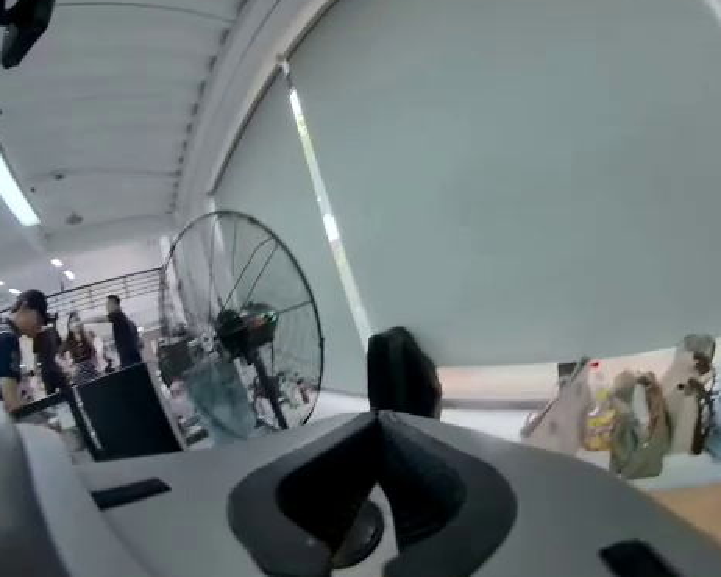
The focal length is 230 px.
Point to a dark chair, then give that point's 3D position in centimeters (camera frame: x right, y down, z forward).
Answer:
(403, 368), at (14.8, 28.0, 78.6)

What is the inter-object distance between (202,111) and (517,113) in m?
2.666

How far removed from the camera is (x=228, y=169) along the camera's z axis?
1.877m

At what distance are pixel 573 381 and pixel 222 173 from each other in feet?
9.135

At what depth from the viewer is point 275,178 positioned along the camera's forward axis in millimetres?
1395

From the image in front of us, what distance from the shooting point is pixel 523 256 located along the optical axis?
24.29 inches

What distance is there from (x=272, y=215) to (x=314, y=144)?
587mm

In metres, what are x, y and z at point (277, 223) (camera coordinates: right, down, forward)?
(-0.541, -0.420, 1.478)

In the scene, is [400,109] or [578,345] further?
[400,109]

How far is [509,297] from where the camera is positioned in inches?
26.48

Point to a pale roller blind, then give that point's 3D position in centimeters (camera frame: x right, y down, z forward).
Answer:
(543, 166), at (50.5, -35.1, 51.4)

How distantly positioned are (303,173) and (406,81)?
2.283 feet

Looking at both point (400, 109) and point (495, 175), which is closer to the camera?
point (495, 175)

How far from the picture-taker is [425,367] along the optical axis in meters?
0.812

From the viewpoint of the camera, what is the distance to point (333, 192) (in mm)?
1081

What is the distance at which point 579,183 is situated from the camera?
46.1 cm

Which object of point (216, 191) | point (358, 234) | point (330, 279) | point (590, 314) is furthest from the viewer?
point (216, 191)

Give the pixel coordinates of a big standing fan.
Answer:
(245, 320)

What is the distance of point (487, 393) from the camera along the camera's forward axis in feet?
2.817

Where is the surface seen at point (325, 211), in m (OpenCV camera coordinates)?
(-0.176, -0.384, 1.147)
